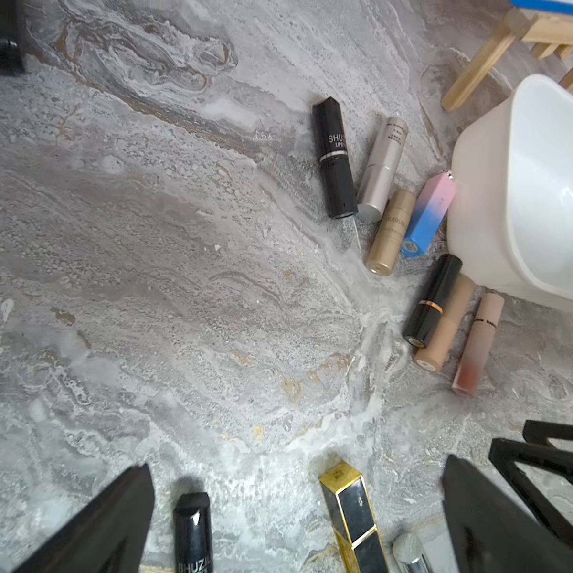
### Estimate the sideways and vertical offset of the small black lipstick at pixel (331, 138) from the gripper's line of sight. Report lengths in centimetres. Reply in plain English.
Adjust 2.4 cm to the right and 7.7 cm up.

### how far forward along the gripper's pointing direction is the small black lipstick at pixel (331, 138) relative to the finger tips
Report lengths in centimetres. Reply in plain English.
About 17.9 cm along the axis.

